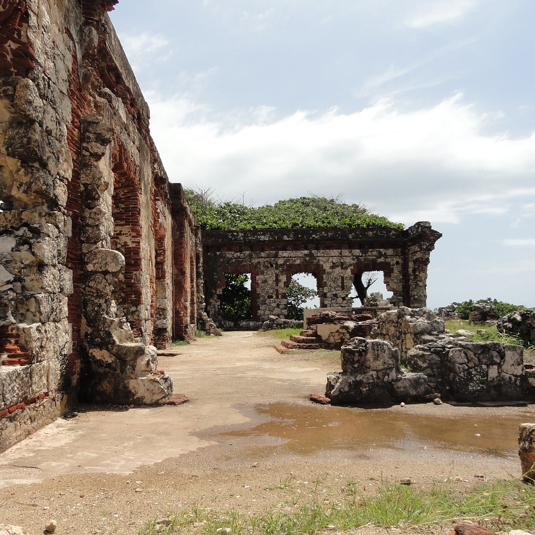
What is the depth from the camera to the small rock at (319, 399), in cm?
565.4
